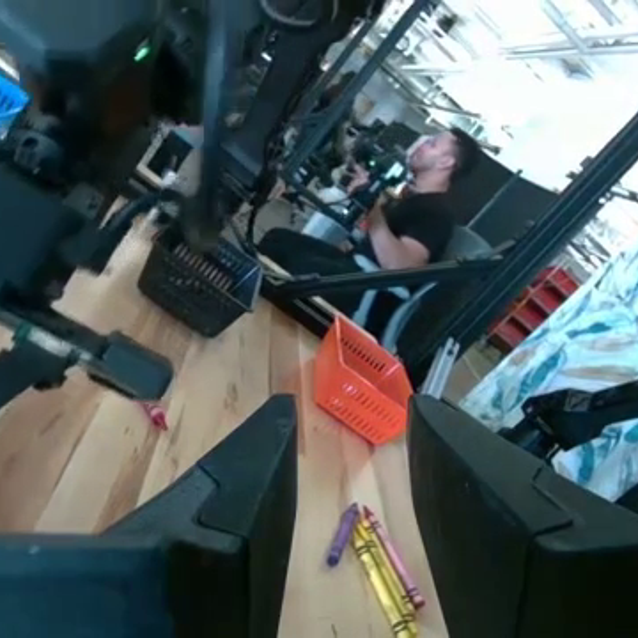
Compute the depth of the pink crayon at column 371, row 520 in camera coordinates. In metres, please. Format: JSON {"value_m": 0.482}
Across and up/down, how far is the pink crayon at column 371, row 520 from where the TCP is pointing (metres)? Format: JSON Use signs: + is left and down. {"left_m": -0.042, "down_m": 0.265}
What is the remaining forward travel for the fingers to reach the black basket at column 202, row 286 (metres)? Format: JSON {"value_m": 0.412}
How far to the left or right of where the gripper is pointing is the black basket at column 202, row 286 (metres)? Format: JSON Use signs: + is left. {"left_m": 0.108}
